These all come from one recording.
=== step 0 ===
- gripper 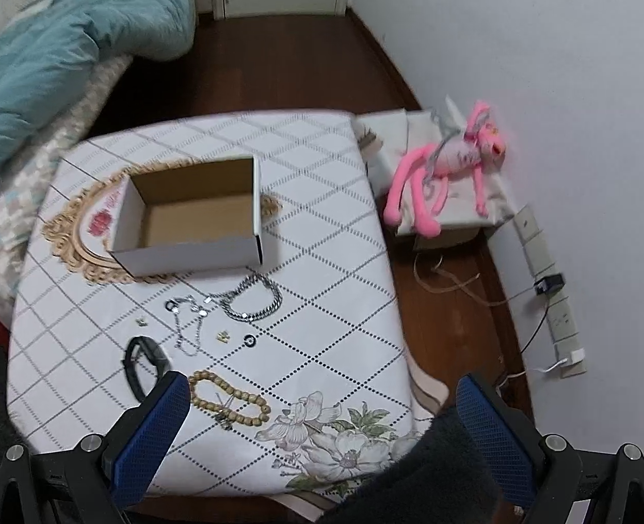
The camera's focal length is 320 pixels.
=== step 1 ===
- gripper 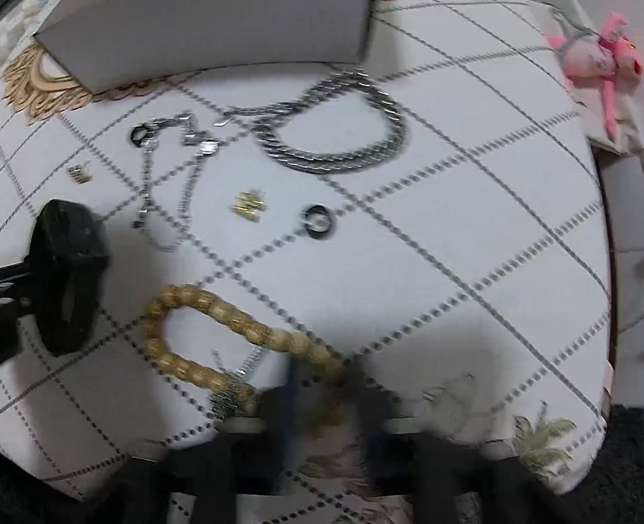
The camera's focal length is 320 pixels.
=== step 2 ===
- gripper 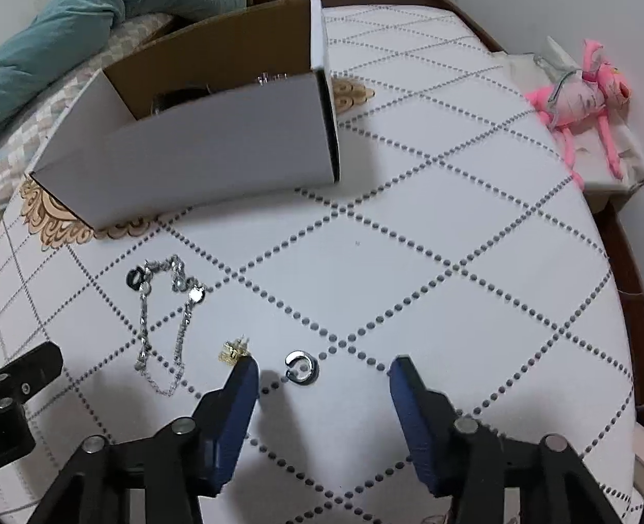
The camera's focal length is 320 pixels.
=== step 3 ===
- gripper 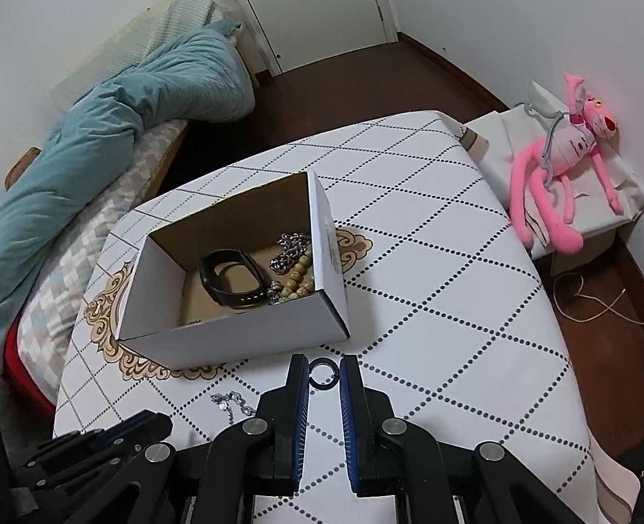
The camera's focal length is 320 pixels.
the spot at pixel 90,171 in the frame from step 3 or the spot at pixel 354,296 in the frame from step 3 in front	The spot at pixel 354,296 in the frame from step 3.
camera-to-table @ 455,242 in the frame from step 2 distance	14.4 centimetres.
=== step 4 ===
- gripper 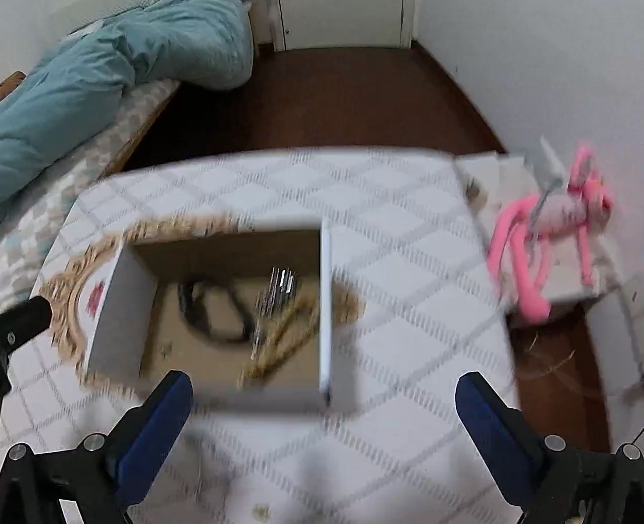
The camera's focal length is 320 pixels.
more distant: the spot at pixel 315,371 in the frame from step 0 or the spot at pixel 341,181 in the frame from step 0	The spot at pixel 341,181 in the frame from step 0.
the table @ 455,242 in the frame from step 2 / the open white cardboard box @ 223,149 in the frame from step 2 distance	11.9 centimetres.
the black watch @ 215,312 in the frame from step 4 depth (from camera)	27.3 centimetres.
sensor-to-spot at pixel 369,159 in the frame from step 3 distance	35.2 centimetres.
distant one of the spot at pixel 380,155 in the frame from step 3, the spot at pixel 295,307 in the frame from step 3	The spot at pixel 380,155 in the frame from step 3.
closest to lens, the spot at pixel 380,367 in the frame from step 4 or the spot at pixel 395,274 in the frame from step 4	The spot at pixel 380,367 in the frame from step 4.
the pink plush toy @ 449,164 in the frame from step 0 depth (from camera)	79.2 centimetres.
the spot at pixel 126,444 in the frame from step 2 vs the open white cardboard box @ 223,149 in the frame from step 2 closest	The spot at pixel 126,444 in the frame from step 2.
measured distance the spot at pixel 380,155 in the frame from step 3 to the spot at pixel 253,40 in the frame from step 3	203.3 centimetres.
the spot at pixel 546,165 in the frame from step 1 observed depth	13.4 centimetres.
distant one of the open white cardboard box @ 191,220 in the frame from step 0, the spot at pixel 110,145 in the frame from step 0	The spot at pixel 110,145 in the frame from step 0.
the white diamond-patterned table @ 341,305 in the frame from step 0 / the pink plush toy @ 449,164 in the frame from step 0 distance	61.6 centimetres.
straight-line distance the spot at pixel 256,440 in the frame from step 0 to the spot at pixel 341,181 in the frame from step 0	36.3 centimetres.
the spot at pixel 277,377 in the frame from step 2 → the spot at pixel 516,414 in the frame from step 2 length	10.6 centimetres.
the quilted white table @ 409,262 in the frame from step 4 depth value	29.3 centimetres.
